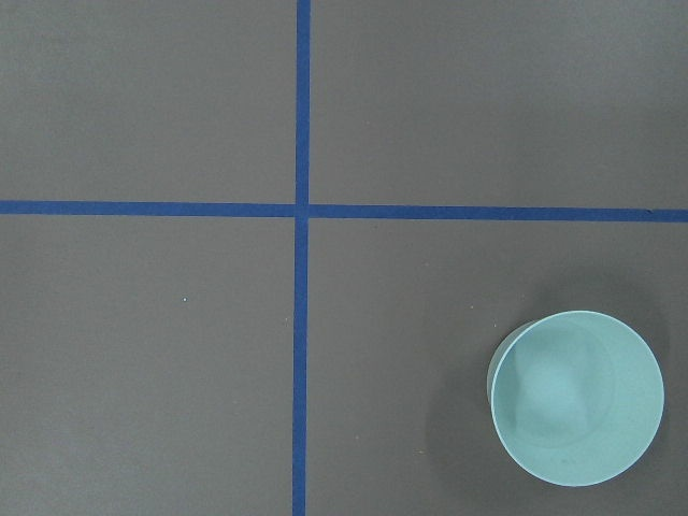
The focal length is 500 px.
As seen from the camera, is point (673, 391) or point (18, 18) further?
point (673, 391)

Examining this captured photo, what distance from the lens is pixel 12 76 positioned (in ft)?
1.20

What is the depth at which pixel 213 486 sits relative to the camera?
375 millimetres

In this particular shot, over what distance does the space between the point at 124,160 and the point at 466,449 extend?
0.34 metres

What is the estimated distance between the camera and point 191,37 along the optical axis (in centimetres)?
36.8

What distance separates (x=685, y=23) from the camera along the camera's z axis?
38.2cm

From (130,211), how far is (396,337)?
219mm

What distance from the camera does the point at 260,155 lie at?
0.37 metres

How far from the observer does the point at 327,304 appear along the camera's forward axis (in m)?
0.38

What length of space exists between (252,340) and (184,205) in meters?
0.11

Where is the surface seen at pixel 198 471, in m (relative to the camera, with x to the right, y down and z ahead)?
(-0.109, 0.158, 0.374)

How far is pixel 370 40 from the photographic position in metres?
0.37

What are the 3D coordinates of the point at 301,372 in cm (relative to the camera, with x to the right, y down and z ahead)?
(-3.2, 8.5, 37.6)

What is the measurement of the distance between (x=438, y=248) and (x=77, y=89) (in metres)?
0.29

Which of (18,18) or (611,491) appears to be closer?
(18,18)

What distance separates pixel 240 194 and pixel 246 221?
2.1 cm

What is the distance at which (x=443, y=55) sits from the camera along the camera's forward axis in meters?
0.38

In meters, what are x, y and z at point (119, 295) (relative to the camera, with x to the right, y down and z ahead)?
(-0.166, 0.026, 0.370)

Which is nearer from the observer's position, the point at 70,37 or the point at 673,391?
the point at 70,37

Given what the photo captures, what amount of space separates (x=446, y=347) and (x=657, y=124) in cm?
23.7

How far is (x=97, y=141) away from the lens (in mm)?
367
